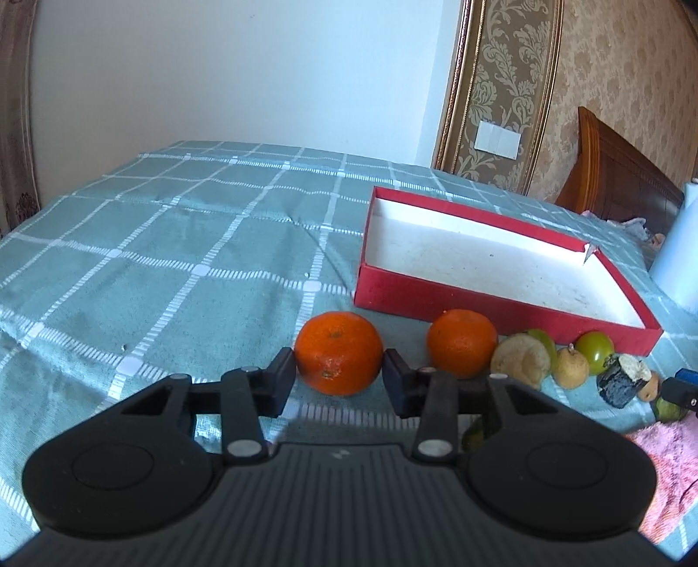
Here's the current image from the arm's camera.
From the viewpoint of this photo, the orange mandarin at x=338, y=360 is 0.137 metres away.
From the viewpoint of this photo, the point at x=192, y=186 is 0.377 metres away.
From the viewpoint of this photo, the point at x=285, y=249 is 0.277 metres away.
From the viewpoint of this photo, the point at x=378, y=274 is 0.204 metres away.
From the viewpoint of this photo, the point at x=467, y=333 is 0.166 metres away.
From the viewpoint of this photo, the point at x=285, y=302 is 0.218 metres away.
